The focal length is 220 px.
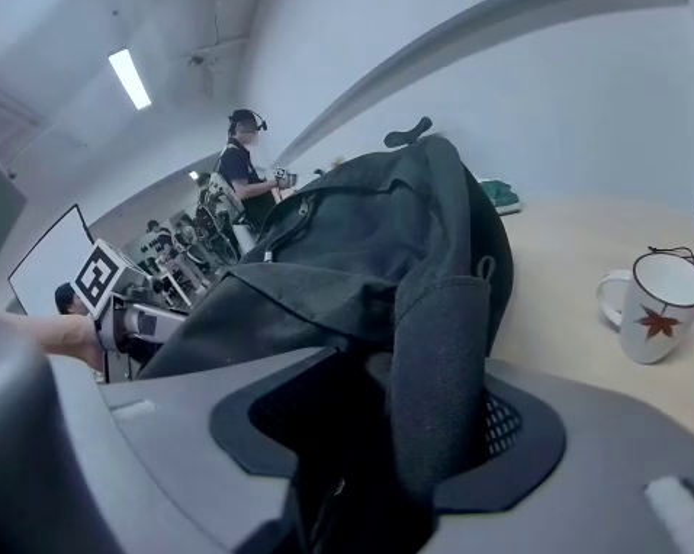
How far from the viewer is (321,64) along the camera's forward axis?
1261mm

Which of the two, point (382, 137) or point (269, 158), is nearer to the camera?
point (382, 137)

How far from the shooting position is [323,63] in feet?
4.084

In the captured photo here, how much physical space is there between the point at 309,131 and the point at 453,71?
70.52 inches

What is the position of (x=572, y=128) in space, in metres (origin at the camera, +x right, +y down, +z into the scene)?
(0.922, -0.601, 0.474)

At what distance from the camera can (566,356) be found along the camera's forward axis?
6.19 inches

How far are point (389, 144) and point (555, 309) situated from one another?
131.3 cm

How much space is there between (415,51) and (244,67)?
3.205 m

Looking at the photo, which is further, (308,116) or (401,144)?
(308,116)

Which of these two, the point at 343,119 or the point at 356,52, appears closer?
the point at 356,52

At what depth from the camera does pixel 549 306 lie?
20.7 centimetres

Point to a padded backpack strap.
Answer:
(440, 374)

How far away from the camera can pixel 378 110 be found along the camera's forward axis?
130.2cm

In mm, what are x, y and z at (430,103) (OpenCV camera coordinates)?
(455, -1009, 965)

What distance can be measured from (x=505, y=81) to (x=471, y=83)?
0.618ft

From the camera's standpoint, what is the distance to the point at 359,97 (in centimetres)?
135.8

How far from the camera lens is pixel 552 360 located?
0.533 feet

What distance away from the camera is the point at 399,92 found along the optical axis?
41.95 inches
